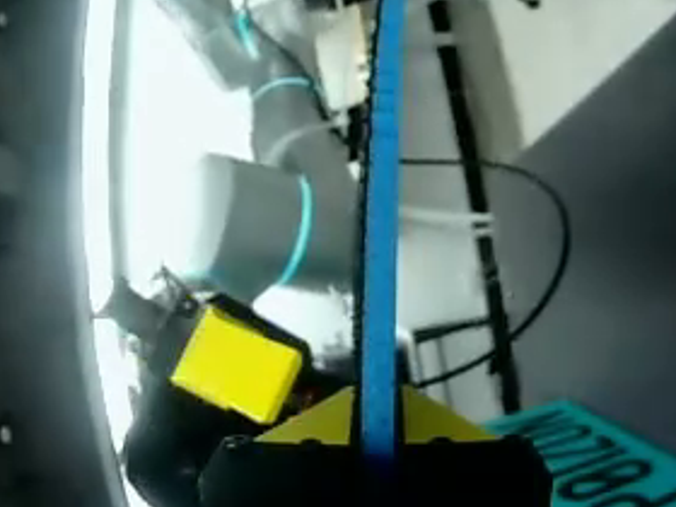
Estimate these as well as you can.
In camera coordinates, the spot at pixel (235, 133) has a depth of 3.28 meters.
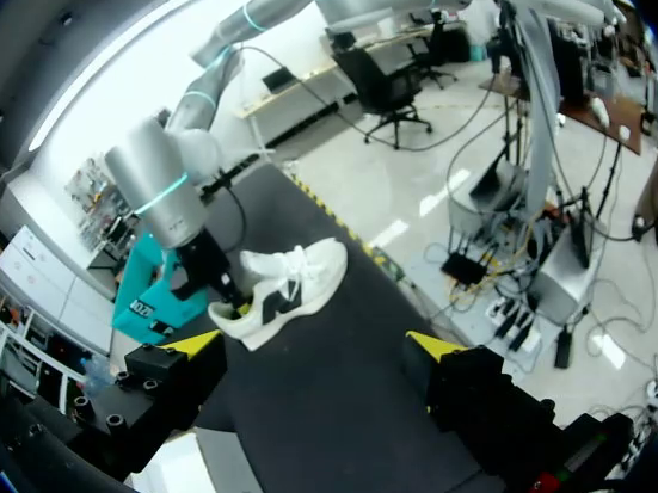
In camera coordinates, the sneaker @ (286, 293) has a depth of 0.44 meters.
